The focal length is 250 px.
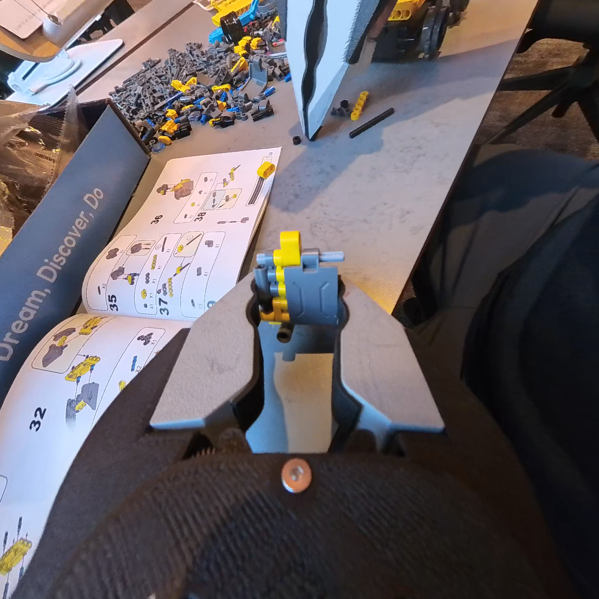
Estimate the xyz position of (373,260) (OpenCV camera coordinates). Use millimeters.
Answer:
(50, -26, 168)

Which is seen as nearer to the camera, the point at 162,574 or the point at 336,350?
the point at 162,574

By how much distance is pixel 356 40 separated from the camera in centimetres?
16.6

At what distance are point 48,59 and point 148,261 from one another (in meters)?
0.40

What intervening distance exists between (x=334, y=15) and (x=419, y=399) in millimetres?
237

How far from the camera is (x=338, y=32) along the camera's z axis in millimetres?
170

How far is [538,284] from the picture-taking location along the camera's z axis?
0.17m

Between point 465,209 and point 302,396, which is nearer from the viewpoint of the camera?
point 302,396

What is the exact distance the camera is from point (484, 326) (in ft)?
0.70

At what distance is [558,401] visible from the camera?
5.48 inches

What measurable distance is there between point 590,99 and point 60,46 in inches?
56.18

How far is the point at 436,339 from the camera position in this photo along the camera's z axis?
0.25 meters

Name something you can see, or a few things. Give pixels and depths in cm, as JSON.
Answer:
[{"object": "dark box", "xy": [65, 243], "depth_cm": 19.3}, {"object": "yellow beam", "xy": [359, 105], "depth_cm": 24.0}, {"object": "black axle", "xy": [372, 123], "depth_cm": 22.5}, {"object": "open instruction booklet", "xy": [194, 243], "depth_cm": 19.2}]

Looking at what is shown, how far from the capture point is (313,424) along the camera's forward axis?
13.3 cm

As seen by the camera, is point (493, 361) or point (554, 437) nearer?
point (554, 437)

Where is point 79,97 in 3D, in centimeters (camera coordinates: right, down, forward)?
(-35.4, -32.5, 40.5)

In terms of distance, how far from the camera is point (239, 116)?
0.907 feet

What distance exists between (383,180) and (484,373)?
172mm
